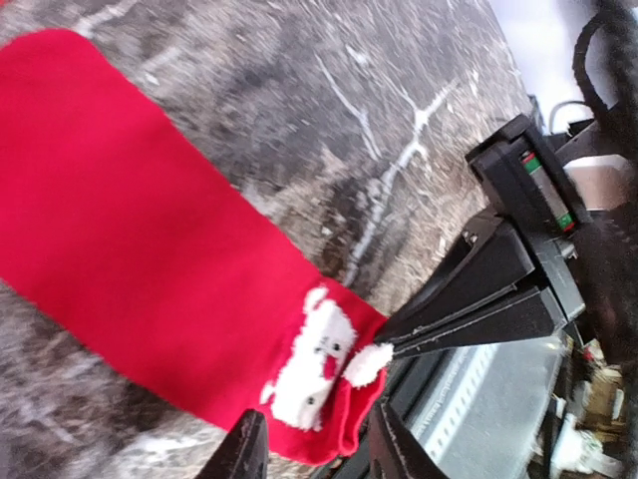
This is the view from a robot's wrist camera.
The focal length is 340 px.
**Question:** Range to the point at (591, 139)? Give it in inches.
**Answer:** That's 3.8 in.

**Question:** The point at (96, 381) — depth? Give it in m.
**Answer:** Looks like 0.099 m.

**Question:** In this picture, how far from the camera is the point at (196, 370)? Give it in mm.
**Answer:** Looks like 119 mm.

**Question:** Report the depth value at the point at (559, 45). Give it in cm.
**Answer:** About 43.5 cm.

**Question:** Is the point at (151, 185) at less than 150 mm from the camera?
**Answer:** yes

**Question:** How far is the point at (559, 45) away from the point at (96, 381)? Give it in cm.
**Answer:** That's roughly 74.5 cm.

